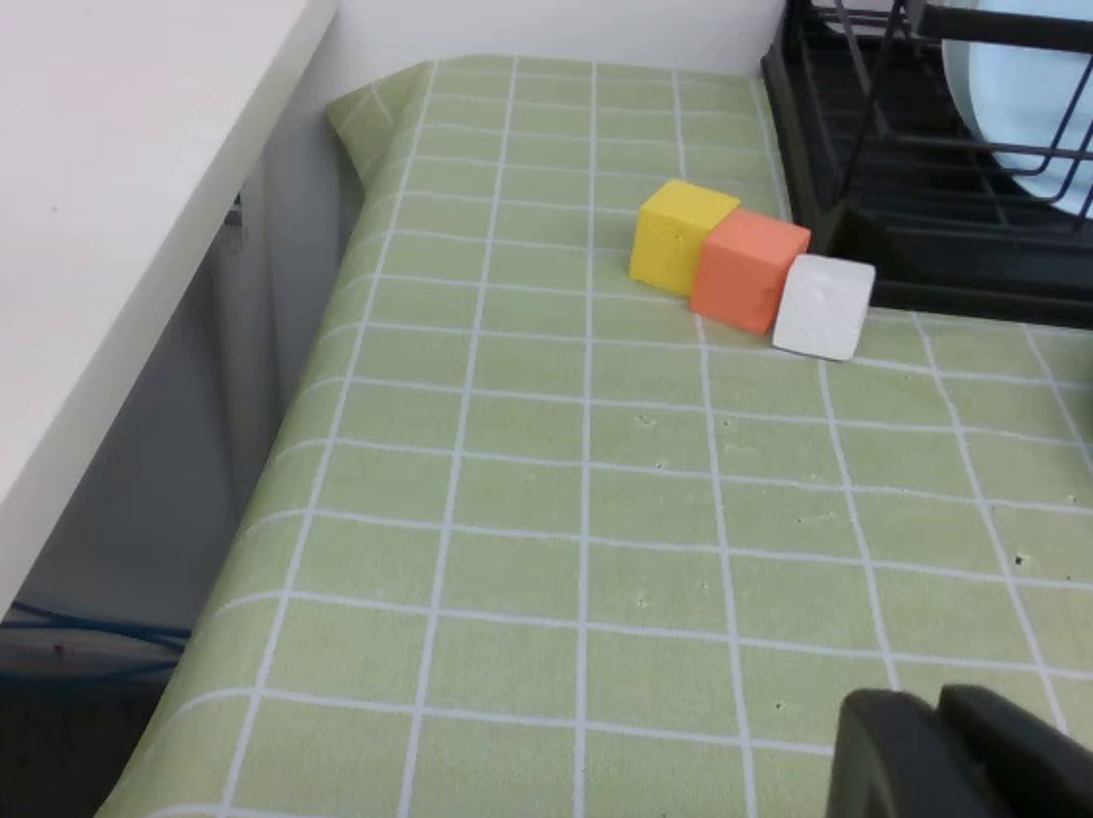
In the real scene, the white block located at (825,304) and the rack located at (886,194) are separated by 10.3 centimetres, point to point.
The actual distance between the orange block located at (747,267) and the yellow block located at (681,231) is close to 3.6 centimetres.
The real width of the white block located at (825,304) is roughly 3.4 centimetres.
